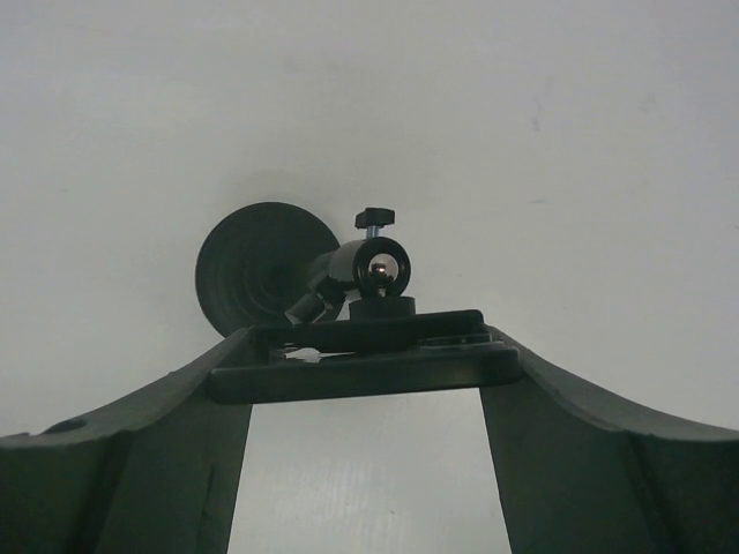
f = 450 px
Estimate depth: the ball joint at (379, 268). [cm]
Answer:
18.5 centimetres
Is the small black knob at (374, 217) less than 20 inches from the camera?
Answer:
yes
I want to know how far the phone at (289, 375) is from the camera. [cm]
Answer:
10.5 centimetres
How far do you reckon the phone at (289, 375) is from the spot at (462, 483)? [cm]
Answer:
29.4 centimetres
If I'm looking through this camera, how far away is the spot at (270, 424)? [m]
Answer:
0.348 metres
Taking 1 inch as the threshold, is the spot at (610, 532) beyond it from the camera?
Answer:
yes
